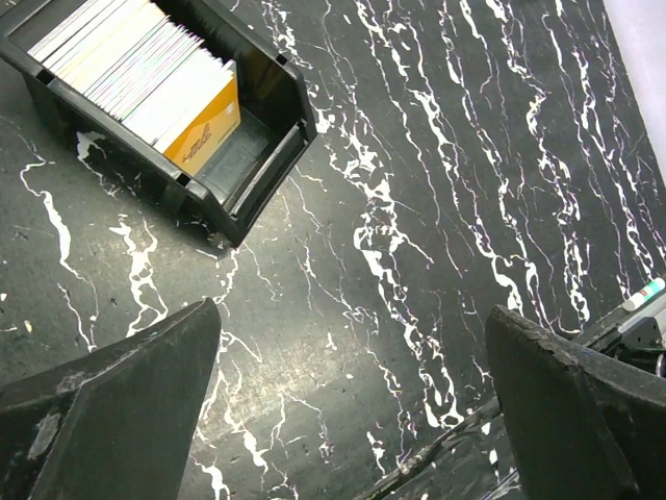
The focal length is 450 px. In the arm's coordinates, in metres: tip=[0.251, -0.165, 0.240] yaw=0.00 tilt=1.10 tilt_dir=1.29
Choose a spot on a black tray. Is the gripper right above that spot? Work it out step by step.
Black tray: pixel (196, 193)
Going straight down, the gripper lands at: (209, 317)
Gap right in the image: about -0.027 m
Gap up in the image: about 0.073 m
Image right, in the arm's axes = (cos(yaw), sin(yaw)) = (cos(0.00), sin(0.00)) = (1.000, 0.000)
Image up, in the arm's axes = (-sin(yaw), cos(yaw)) = (0.000, 1.000)
Move = gap right * image right + gap up * image up = -0.027 * (1.000, 0.000) + 0.073 * (0.000, 1.000) = (-0.027, 0.073) m
Goal = tip + move = (0.251, -0.165) + (-0.027, 0.073) = (0.224, -0.092) m
Distance to move = sqrt((-0.027)^2 + 0.073^2) = 0.078 m
Lined up (within 0.02 m)? 0.078 >= 0.02, so no
